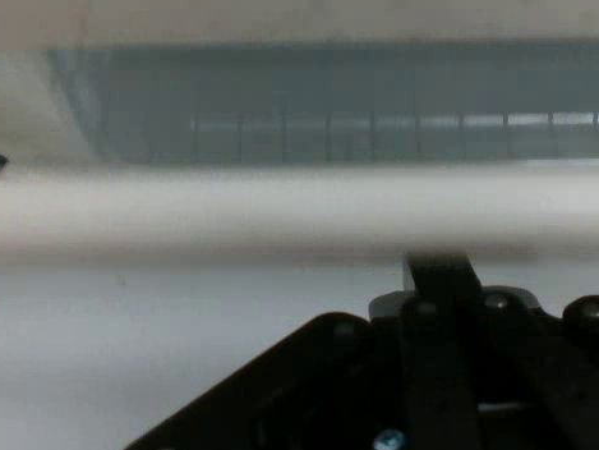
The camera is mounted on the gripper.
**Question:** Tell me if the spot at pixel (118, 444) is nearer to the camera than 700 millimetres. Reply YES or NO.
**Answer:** YES

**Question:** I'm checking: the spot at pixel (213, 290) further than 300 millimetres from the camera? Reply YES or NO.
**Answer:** YES

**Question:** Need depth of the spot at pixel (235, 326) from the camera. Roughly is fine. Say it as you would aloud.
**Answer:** four hundred millimetres

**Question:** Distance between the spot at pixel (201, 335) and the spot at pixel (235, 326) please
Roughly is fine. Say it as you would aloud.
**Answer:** eighteen millimetres

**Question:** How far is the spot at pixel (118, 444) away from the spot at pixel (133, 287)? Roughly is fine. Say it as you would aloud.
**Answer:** eighty-two millimetres

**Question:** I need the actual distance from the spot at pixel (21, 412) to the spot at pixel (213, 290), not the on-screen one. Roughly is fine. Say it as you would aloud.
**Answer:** one hundred eight millimetres

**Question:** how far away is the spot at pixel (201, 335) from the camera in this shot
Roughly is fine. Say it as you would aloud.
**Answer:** three hundred ninety-eight millimetres

